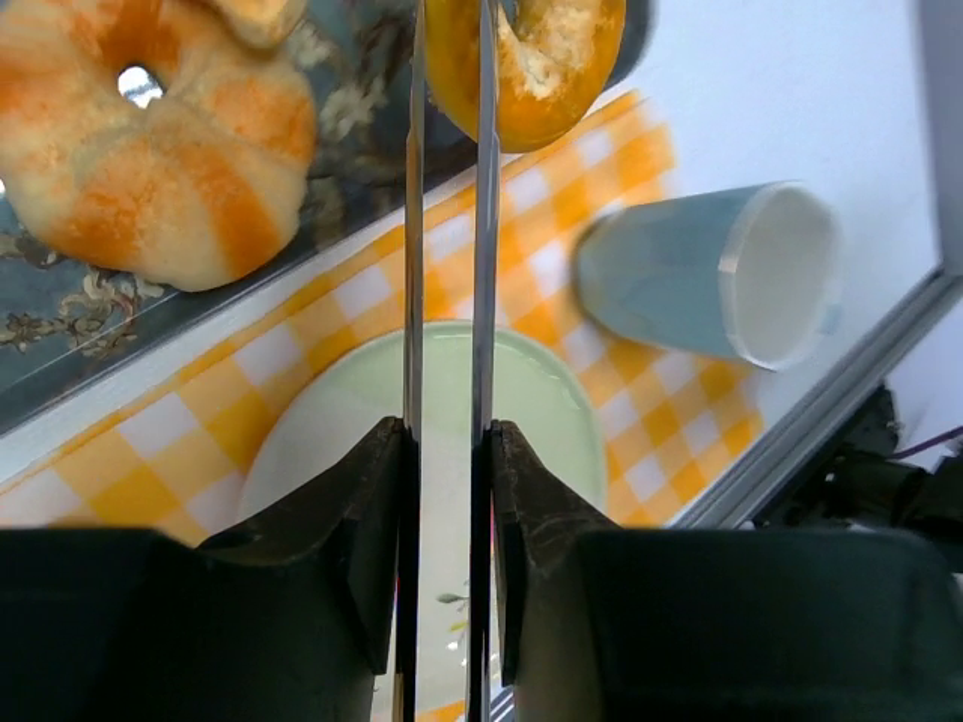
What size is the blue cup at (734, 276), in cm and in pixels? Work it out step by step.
True span ≈ 12.7 cm
Opposite edges: (577, 276), (838, 276)
Apparent span = 838 - 577 = 261 px
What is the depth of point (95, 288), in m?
0.222
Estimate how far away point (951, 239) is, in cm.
55.3
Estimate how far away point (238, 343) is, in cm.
24.8
